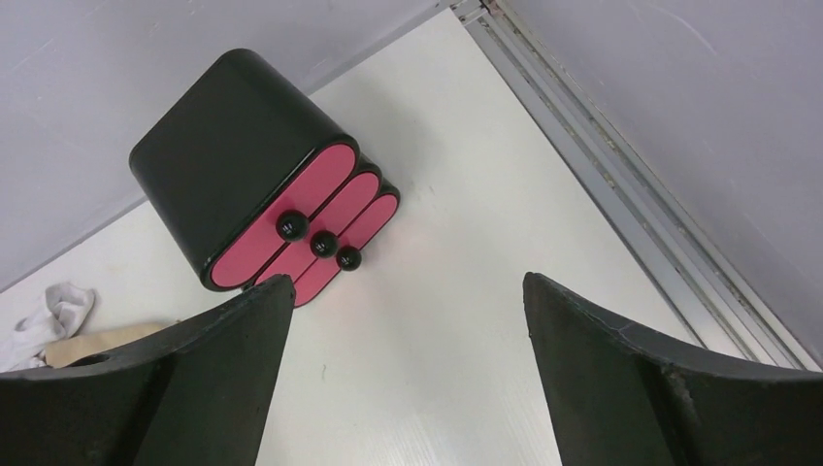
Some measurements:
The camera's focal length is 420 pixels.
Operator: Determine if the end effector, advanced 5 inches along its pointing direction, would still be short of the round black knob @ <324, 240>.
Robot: yes
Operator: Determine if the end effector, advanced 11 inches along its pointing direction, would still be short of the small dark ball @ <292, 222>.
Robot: no
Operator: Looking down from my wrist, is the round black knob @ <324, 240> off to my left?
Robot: yes
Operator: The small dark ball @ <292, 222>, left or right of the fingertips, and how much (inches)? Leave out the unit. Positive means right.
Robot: -4.1
